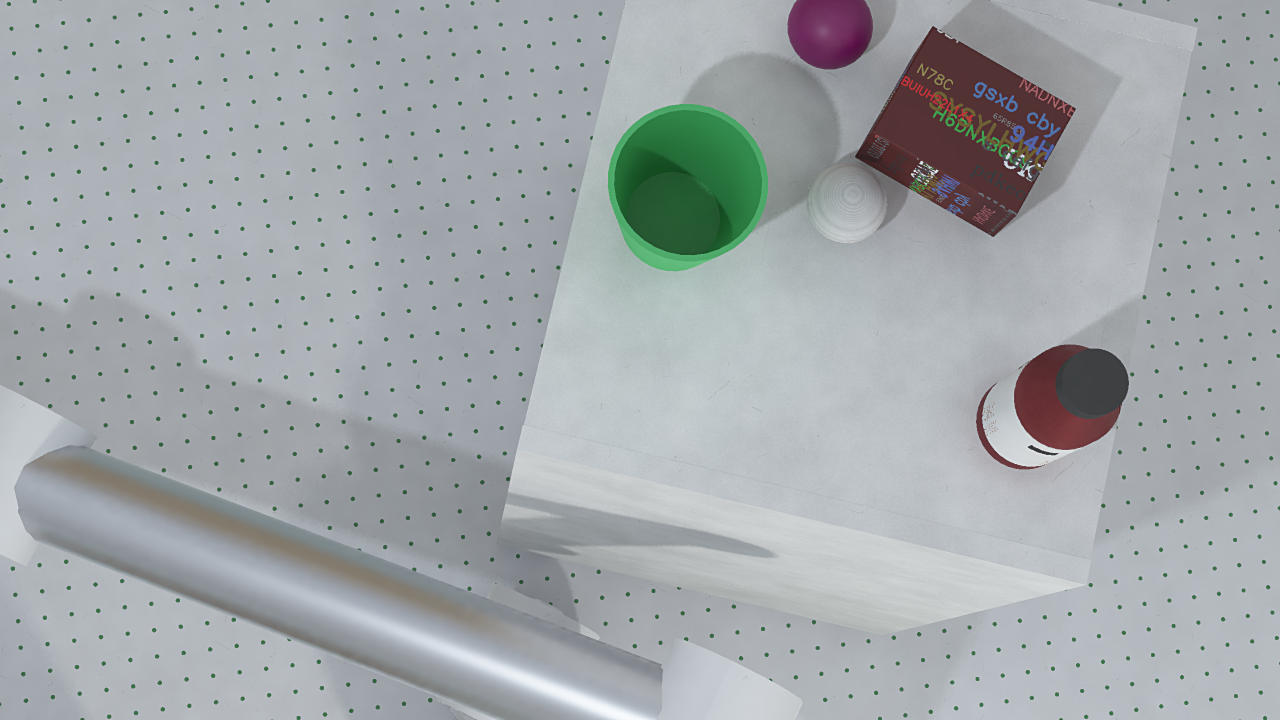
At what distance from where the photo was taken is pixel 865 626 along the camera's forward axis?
1783 mm

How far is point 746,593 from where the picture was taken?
68.48 inches

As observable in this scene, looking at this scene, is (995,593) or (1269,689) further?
(1269,689)

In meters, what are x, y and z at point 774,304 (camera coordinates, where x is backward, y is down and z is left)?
(-1.246, -0.028, -0.067)

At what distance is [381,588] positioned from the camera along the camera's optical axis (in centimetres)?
142.2

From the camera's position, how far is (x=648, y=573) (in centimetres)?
176.3

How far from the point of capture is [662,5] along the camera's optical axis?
4.151ft

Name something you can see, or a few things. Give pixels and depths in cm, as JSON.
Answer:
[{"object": "cup", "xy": [686, 186], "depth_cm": 124.8}, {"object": "box", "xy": [965, 132], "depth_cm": 121.1}]

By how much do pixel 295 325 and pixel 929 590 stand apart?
23.43 inches

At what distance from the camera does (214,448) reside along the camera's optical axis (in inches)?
71.25

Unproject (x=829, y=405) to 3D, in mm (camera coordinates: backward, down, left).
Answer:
(-1240, 23, -94)

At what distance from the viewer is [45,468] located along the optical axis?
57.58 inches

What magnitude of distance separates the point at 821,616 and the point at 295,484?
0.392 m

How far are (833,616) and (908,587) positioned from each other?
0.320 meters

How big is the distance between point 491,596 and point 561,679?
0.306m

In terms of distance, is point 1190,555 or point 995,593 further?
point 1190,555

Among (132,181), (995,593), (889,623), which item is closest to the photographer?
(995,593)

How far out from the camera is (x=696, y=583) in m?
1.753
